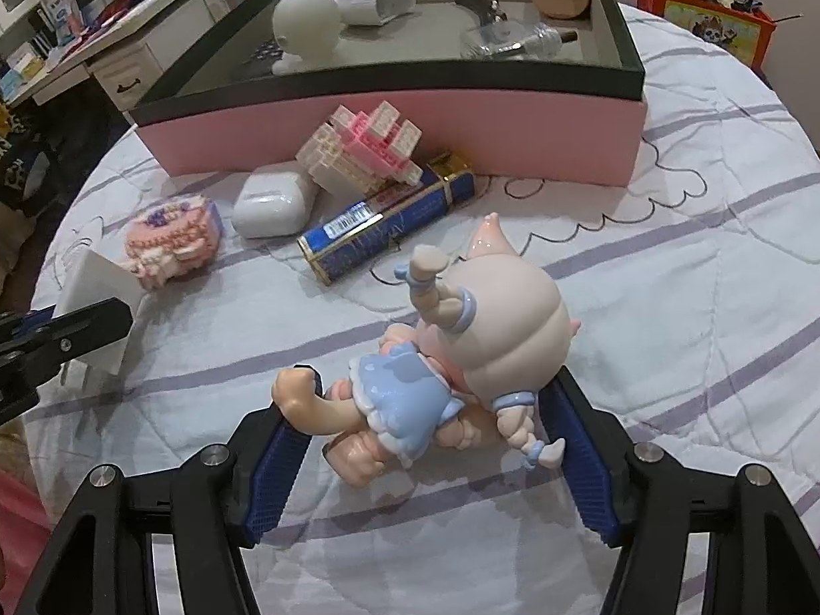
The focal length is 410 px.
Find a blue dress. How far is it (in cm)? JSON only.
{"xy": [403, 400], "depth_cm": 9.4}
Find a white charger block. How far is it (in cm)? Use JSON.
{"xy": [92, 280], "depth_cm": 13.9}
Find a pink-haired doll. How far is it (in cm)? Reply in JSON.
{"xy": [459, 379], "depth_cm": 10.0}
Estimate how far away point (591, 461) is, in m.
0.074
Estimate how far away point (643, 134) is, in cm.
18.4
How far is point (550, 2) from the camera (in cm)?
25.1
